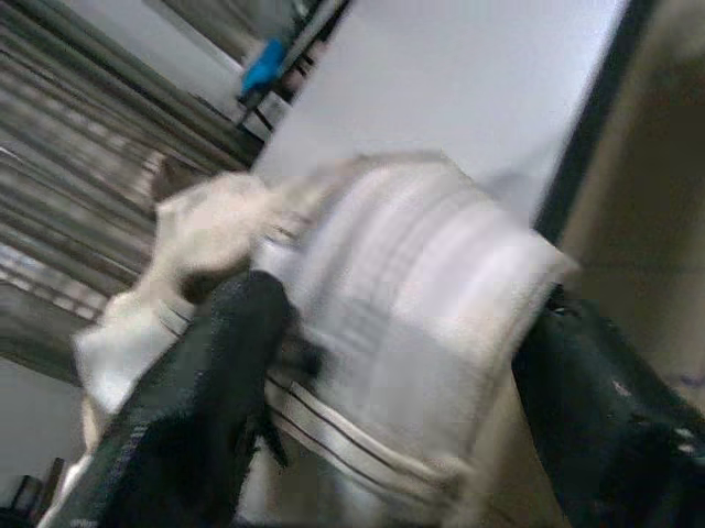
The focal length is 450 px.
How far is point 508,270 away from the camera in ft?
0.25

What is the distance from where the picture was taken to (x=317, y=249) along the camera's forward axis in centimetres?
10.5

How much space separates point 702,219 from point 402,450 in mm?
965

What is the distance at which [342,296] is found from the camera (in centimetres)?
9.8

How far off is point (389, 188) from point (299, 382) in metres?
0.05

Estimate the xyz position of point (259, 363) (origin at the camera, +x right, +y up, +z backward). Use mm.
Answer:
(-17, -18, -79)

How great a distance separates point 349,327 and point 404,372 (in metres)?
0.02

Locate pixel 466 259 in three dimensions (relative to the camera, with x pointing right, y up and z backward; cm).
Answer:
(2.1, 0.0, -8.3)

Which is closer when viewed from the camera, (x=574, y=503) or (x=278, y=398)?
(x=574, y=503)

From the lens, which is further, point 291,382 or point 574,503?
point 291,382

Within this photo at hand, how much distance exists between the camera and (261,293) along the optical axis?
0.302ft

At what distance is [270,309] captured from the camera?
3.58 inches

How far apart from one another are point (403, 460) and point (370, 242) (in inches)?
1.77

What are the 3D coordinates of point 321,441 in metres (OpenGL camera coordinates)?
(-0.007, -0.036, -0.089)

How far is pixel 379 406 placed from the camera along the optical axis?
86 millimetres

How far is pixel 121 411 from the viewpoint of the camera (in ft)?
0.20

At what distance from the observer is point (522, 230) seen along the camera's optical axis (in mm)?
81

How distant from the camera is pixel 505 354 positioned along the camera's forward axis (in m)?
0.07

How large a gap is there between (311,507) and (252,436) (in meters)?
0.03

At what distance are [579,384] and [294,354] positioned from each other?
0.191 feet
